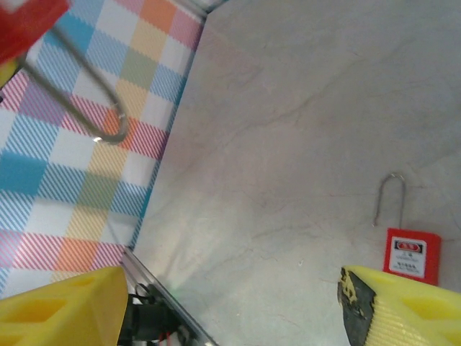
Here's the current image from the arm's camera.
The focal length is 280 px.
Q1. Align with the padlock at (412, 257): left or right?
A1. Right

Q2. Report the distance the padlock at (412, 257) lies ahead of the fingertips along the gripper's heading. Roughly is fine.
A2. 5 in

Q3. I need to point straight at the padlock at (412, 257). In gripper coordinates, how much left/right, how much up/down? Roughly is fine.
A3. 6 in right, 4 in down

